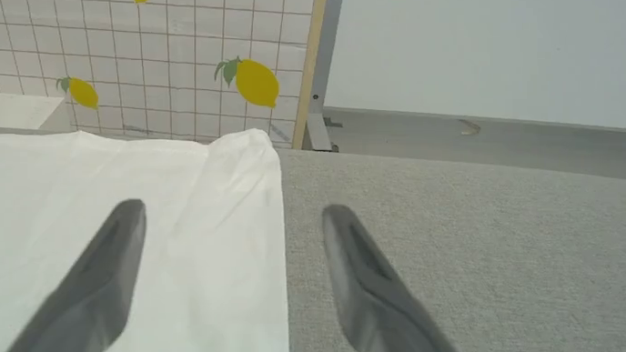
For pixel column 90, row 328 and pixel column 237, row 149, whose distance to the camera is larger?
A. pixel column 90, row 328
B. pixel column 237, row 149
B.
For pixel column 339, row 124 and pixel column 43, row 347, whose distance to the camera is larger?
A. pixel column 43, row 347
B. pixel column 339, row 124
B.
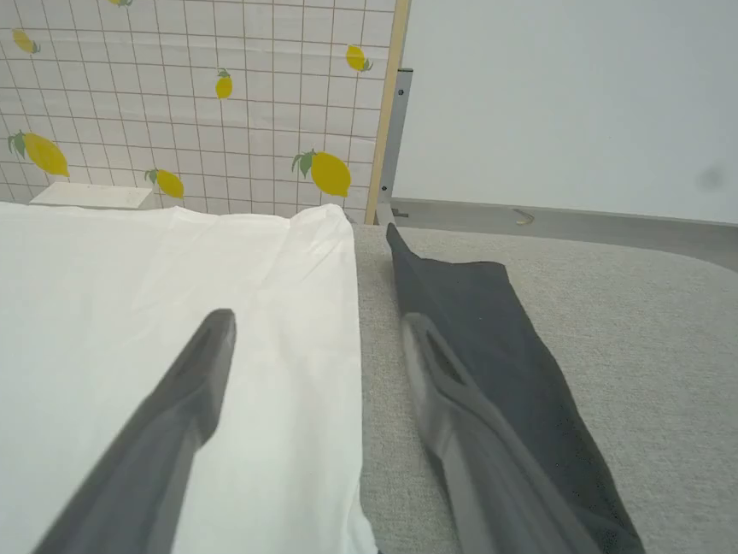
For pixel column 362, row 72 and pixel column 459, row 409, whose distance to the camera is larger?
A. pixel column 459, row 409
B. pixel column 362, row 72
B.
For pixel column 154, row 135 and pixel column 532, row 195, whose distance to the camera is larger?
A. pixel column 154, row 135
B. pixel column 532, row 195
B.
